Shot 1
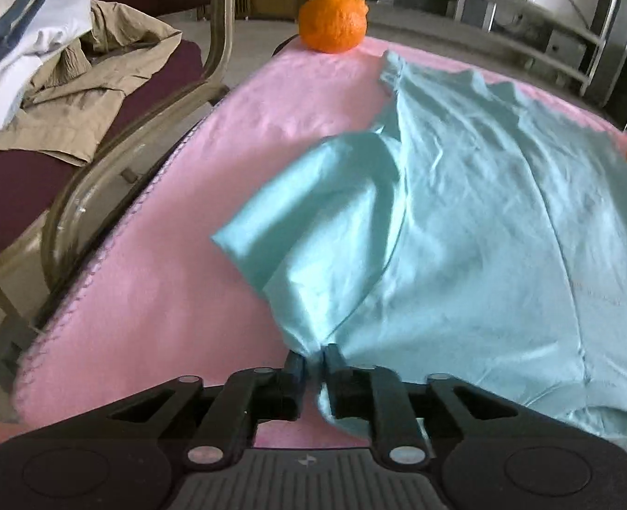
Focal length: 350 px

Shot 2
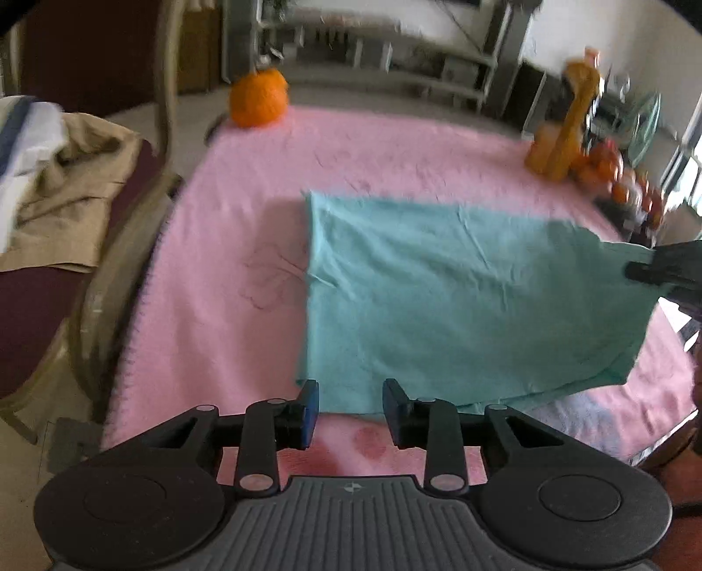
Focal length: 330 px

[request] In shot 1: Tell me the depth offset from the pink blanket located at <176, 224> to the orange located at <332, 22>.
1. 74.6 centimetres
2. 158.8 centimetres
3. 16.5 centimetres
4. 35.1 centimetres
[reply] 3.
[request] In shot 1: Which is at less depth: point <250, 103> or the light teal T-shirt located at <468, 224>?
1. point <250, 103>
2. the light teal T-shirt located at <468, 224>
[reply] 2.
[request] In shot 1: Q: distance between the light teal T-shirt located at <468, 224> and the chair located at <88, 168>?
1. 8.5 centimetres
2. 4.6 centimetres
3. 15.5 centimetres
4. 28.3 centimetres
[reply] 4.
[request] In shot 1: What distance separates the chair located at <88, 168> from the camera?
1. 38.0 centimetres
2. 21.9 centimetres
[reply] 2.
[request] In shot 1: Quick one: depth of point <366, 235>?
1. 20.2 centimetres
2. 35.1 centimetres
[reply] 1.
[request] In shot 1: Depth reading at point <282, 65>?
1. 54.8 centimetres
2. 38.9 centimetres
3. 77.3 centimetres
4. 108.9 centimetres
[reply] 2.
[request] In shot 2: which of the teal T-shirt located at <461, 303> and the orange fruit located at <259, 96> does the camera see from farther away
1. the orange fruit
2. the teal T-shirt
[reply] 1.
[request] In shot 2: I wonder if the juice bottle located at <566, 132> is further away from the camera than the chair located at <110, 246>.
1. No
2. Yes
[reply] 2.
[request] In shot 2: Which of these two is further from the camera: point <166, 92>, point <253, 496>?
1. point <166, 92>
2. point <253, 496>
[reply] 1.
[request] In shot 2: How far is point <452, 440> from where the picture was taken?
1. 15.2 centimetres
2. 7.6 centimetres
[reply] 2.
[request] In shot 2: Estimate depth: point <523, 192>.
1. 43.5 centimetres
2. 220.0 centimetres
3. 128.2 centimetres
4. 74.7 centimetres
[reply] 1.
